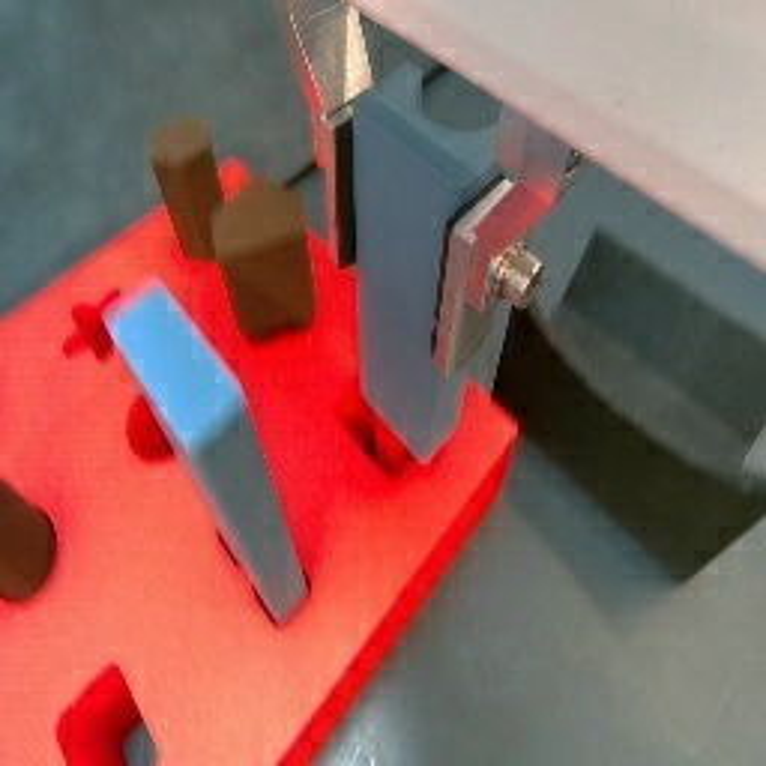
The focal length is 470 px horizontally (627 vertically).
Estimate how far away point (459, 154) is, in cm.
11.4
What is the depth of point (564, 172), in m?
0.094
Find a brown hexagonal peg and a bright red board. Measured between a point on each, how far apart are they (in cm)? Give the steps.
Brown hexagonal peg: at (181, 157), depth ≈ 22.9 cm
Bright red board: at (142, 581), depth ≈ 18.7 cm
Offset in the image plane ≈ 14.4 cm
Depth offset = 22.9 - 18.7 = 4.2 cm
Straight-line distance = sqrt(offset in the image plane^2 + depth offset^2) = sqrt(14.4^2 + 4.2^2) = 15.0 cm
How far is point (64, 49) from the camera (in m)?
0.291
